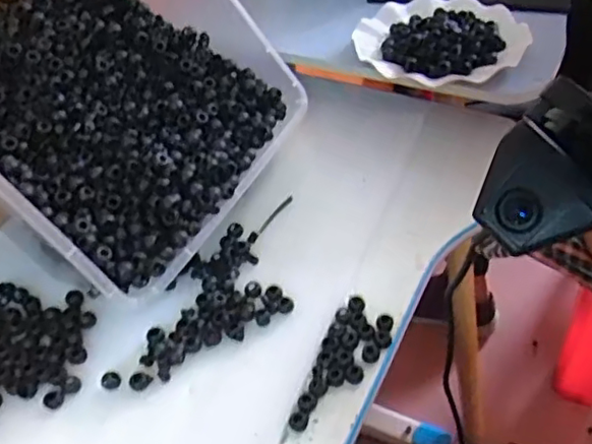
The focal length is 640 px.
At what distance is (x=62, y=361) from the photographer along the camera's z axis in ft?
1.854

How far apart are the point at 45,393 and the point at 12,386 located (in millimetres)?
34

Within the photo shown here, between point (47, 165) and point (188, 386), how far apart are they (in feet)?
0.749

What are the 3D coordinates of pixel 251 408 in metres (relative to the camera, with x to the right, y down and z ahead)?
(-0.034, 0.147, 0.516)

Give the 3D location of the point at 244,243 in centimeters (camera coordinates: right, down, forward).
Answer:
(-4.8, 2.0, 62.6)

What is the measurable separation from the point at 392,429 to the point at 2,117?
820 mm

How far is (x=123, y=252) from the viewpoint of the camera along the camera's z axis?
54.2 centimetres

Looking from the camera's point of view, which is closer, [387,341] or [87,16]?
[387,341]

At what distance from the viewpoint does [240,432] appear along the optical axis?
0.506m

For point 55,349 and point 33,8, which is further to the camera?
point 33,8

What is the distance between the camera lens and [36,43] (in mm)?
618

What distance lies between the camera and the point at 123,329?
0.574m

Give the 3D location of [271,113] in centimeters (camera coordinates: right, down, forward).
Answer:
(-2.5, -11.2, 65.8)

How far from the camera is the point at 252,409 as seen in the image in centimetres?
51.6

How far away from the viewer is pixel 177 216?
55.7 centimetres

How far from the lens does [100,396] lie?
538mm

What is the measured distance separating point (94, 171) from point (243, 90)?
0.177 meters

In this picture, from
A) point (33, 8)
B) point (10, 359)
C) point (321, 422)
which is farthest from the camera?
point (33, 8)

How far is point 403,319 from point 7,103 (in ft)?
1.302

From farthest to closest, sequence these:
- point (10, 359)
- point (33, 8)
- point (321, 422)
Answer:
point (33, 8) → point (10, 359) → point (321, 422)

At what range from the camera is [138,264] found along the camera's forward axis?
53.6 centimetres

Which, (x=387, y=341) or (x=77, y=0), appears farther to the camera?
(x=77, y=0)

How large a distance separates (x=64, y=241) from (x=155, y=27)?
0.286m
